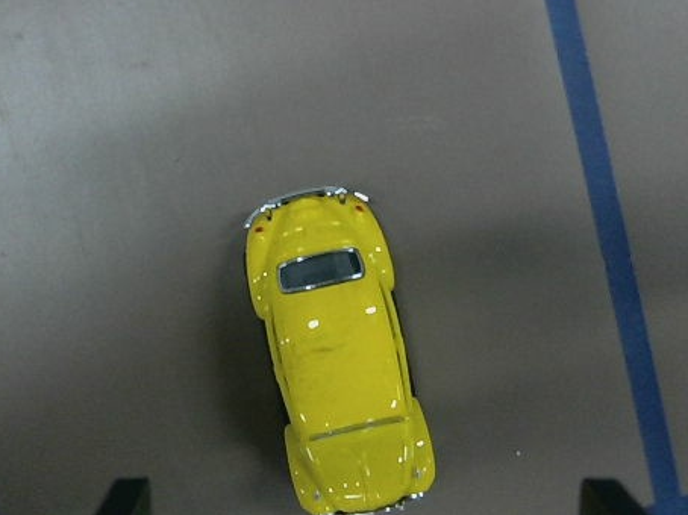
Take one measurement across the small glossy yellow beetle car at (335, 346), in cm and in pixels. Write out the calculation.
Real span ~ 10.8 cm
Opposite edges: (301, 191), (372, 512)
Span in pixels = sqrt((372 - 301)**2 + (512 - 191)**2) = 329 px
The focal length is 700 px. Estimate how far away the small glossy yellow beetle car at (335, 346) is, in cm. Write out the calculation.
Depth = focal length * real span / span in pixels = 700 * 10.8 / 329 = 23.0 cm
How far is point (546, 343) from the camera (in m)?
0.249
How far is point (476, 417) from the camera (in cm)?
25.2
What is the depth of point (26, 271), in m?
0.242
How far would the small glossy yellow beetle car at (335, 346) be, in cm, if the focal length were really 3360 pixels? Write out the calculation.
Depth = focal length * real span / span in pixels = 3360 * 10.8 / 329 = 110.3 cm
